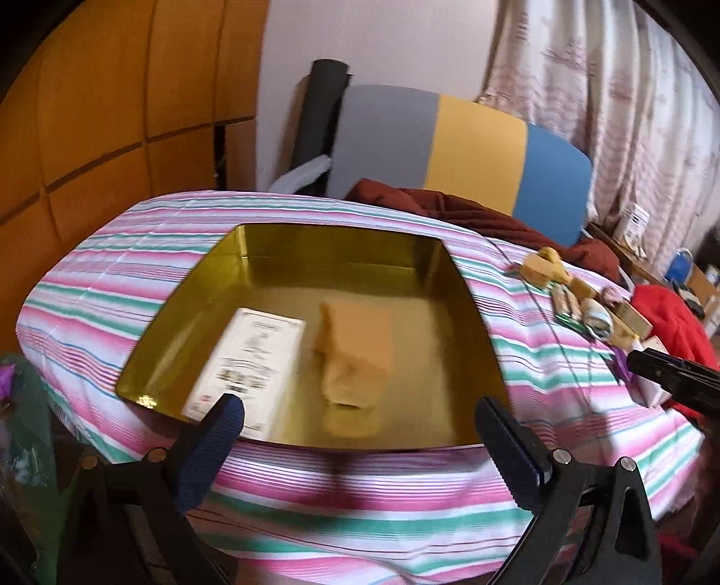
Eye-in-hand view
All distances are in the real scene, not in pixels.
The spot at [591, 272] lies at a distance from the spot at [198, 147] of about 1355 mm.
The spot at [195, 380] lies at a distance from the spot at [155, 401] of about 43 mm.
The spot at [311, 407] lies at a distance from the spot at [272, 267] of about 218 mm.
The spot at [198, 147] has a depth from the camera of 792 mm.
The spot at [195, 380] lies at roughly 207 mm from the camera.
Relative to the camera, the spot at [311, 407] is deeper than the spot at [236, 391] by 56 mm.
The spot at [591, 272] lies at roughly 505 mm from the camera.
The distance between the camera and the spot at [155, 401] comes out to 180 mm.
